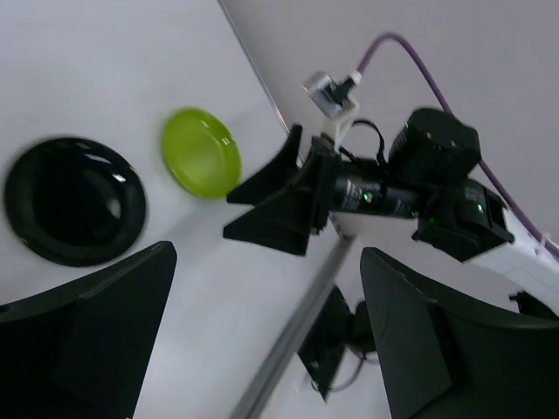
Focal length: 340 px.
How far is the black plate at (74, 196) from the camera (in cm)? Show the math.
Actual size ≈ 14.3 cm
Edges: (74, 138), (74, 265)
Apparent size = 265 - 138 = 127 px
Distance from the camera = focal length × actual size / apparent size = 340 × 14.3 / 127 = 38.3 cm
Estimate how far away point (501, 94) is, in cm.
61.2
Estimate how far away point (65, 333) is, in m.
0.076
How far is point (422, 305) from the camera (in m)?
0.083
